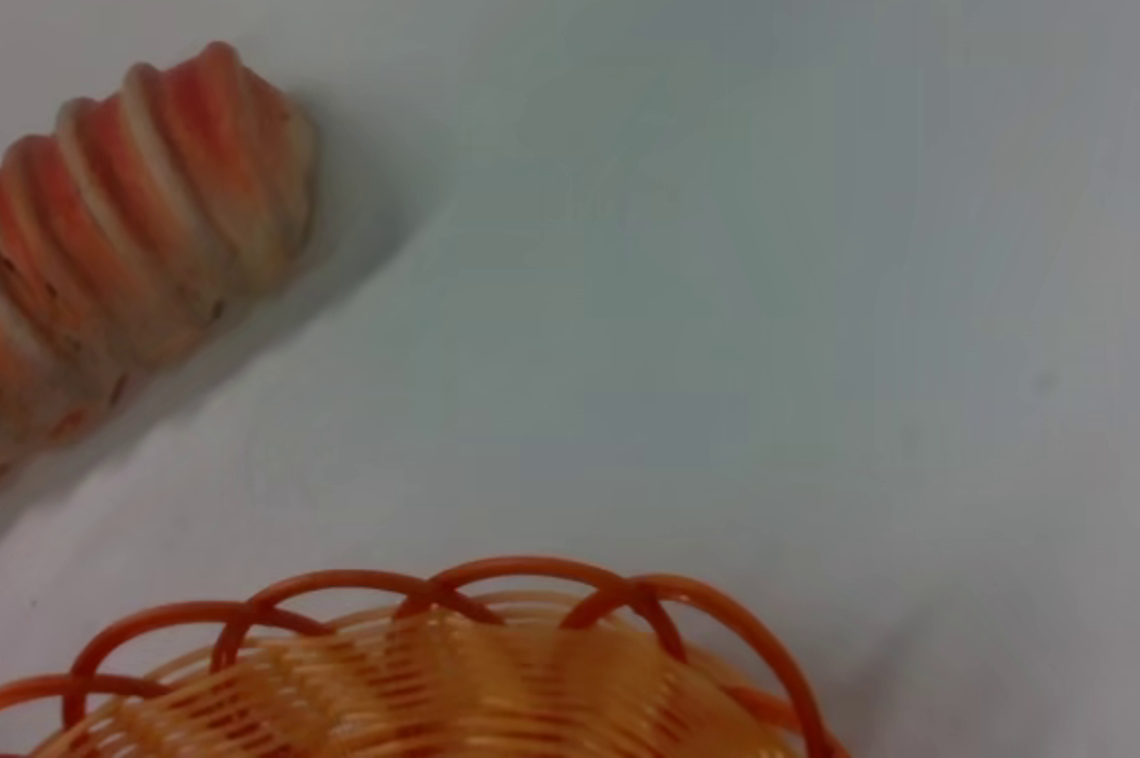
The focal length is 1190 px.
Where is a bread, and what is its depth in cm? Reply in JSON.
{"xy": [95, 238], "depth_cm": 25.6}
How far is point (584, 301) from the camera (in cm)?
25.8
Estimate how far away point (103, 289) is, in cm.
25.8
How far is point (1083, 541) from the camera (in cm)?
21.3
